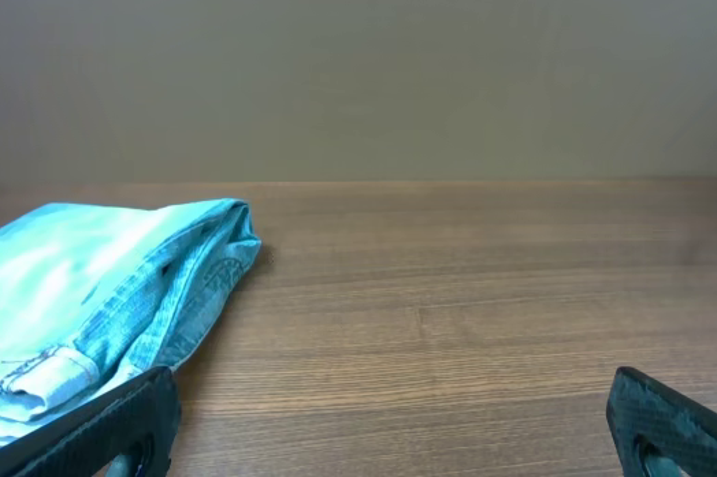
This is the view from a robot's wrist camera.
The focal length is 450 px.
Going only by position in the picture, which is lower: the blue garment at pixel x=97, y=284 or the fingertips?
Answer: the fingertips
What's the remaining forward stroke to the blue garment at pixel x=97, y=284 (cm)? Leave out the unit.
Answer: 19.9
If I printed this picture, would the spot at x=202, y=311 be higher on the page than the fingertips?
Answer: yes
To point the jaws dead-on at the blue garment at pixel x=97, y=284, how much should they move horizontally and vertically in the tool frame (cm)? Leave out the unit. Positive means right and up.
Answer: -21.8, -10.3
